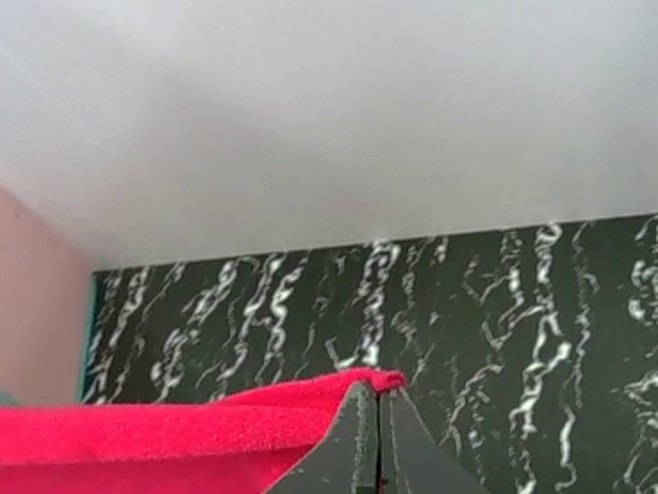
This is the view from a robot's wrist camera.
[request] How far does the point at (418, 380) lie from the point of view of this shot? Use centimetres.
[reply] I'd say 76.0 centimetres.
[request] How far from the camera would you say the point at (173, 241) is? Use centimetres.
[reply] I'd estimate 104.1 centimetres.
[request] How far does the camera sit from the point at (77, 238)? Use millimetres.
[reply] I'd estimate 1084 millimetres.
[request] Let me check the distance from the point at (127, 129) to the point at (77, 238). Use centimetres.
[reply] 28.1 centimetres
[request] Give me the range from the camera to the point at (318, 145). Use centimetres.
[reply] About 82.7 centimetres.
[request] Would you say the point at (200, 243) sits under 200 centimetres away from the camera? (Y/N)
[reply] Y
